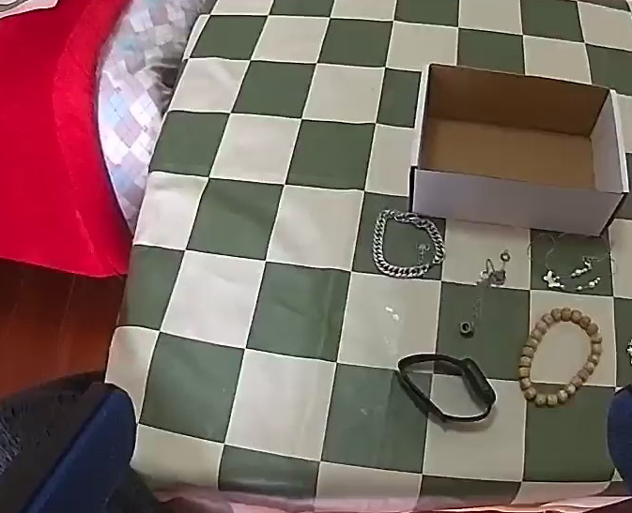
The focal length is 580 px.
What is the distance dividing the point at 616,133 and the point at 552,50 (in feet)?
0.62

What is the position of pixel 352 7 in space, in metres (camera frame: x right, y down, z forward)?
(0.039, -0.289, 0.626)

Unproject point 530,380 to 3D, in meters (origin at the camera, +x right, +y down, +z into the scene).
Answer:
(0.161, 0.096, 0.410)

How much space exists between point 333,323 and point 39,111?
1.297 ft

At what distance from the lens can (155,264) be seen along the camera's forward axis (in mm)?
495

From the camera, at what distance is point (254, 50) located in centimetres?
60.6

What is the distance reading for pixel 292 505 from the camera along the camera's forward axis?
0.41m

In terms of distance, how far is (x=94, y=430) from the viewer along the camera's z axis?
0.09m

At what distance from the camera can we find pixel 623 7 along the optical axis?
0.59 metres

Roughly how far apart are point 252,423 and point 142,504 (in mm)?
106

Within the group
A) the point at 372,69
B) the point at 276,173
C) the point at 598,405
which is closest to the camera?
the point at 598,405

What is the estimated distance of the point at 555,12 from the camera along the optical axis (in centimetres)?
59.6

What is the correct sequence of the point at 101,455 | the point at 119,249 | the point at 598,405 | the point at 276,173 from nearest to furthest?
the point at 101,455 < the point at 598,405 < the point at 276,173 < the point at 119,249

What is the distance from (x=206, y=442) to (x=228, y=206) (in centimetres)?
20.9

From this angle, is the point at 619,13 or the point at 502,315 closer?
the point at 502,315

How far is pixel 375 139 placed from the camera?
0.53 meters

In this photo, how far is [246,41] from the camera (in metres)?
0.61

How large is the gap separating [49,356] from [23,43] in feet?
1.85

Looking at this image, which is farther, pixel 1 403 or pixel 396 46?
pixel 396 46

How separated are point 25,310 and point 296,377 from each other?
75.0 cm

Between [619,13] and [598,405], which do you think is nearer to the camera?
[598,405]

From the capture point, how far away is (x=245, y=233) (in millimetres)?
500

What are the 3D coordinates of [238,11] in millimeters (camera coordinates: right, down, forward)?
(-96, -290, 641)
